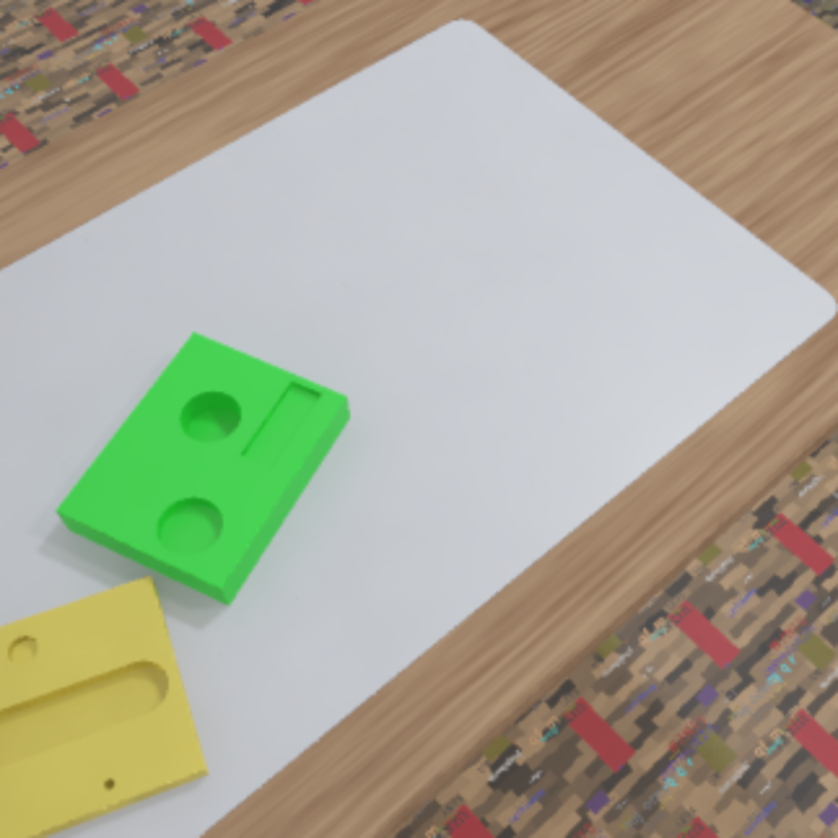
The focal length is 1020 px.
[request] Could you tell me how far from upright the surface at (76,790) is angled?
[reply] 90 deg.
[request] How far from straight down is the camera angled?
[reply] 33 deg.
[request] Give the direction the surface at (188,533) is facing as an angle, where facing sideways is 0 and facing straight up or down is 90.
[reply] 90 deg.
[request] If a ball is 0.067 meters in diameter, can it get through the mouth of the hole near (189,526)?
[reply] No.
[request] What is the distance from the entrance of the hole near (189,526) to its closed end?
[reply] 0.009 meters.
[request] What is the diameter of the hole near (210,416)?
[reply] 0.035 meters.
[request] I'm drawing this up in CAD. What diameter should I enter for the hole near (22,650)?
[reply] 0.015 meters.
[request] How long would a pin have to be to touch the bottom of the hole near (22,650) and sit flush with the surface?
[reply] 0.006 meters.
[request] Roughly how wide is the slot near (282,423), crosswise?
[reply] 0.021 meters.
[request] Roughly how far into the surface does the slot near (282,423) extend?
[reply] 0.005 meters.
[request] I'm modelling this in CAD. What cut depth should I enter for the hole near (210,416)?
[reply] 0.018 meters.
